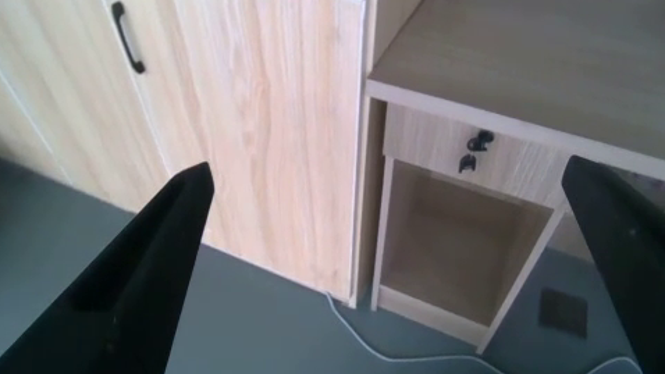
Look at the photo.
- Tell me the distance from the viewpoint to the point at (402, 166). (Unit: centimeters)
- 71.6 cm.
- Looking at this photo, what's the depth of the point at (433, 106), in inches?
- 21.4 in.
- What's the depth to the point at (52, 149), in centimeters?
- 102.0 cm.
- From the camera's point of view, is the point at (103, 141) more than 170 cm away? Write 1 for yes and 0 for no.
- 0
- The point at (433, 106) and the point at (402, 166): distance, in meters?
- 0.184 m.
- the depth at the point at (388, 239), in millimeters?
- 837 mm.
